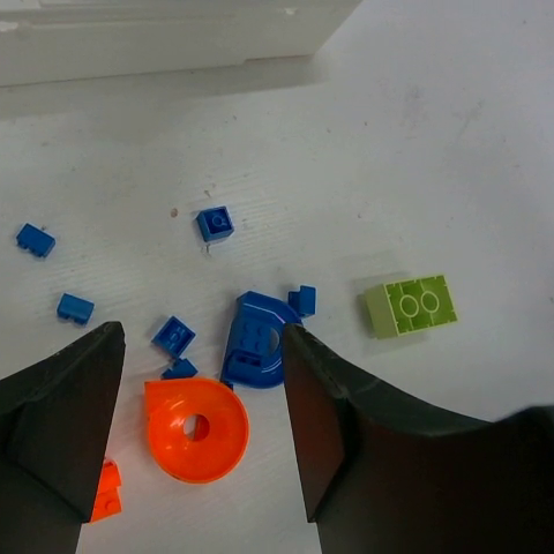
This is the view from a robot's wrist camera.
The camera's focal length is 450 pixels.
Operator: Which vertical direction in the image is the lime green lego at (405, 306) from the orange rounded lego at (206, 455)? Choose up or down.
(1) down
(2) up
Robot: 2
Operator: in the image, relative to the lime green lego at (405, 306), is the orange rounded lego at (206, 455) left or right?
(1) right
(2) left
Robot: 2
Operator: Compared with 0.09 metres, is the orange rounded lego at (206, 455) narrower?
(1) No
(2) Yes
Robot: 2
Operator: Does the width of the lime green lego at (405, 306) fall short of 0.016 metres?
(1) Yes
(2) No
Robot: 2
